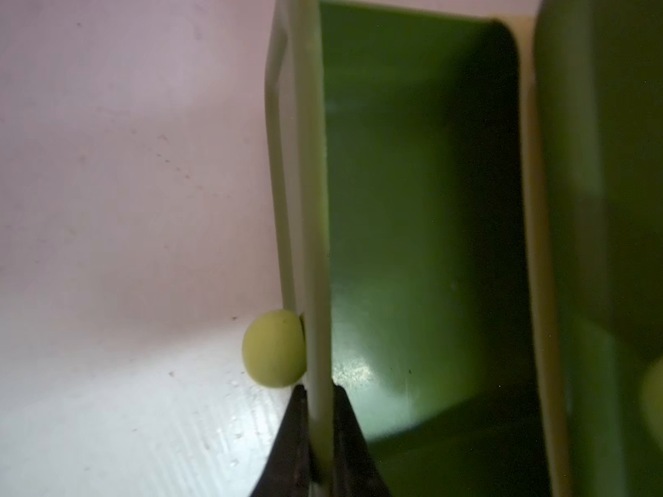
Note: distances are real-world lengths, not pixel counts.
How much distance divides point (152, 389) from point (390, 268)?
12.2cm

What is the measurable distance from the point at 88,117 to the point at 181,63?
43 millimetres

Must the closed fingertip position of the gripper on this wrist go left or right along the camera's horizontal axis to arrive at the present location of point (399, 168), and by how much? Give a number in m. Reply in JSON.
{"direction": "right", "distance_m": 0.038}

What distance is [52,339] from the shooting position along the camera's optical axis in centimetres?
10.8

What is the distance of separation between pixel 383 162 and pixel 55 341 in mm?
159

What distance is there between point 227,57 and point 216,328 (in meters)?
0.12

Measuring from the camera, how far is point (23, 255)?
103 millimetres

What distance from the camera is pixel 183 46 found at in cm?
11.5

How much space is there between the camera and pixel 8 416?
0.10 m

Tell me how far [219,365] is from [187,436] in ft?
0.11

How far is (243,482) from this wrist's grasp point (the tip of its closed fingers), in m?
0.08

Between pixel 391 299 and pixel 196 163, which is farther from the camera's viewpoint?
pixel 391 299

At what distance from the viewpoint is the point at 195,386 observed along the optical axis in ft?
0.41

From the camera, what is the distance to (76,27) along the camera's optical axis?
10.4 cm

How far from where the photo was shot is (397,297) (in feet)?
0.47

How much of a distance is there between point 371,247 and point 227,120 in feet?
0.28

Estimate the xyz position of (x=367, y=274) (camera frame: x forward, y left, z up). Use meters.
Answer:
(0.137, -0.017, -0.012)

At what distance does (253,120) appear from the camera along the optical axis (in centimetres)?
12.6

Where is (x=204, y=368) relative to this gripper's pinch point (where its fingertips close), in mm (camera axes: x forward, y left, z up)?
(31, 54, -3)

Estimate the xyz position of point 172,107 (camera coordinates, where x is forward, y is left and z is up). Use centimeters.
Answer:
(11.5, 6.9, 5.7)

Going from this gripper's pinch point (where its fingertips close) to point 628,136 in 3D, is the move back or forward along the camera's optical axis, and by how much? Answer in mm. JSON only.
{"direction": "back", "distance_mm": 38}

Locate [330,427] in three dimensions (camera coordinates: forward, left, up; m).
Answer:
(0.067, 0.000, -0.040)

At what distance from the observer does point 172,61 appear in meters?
0.11
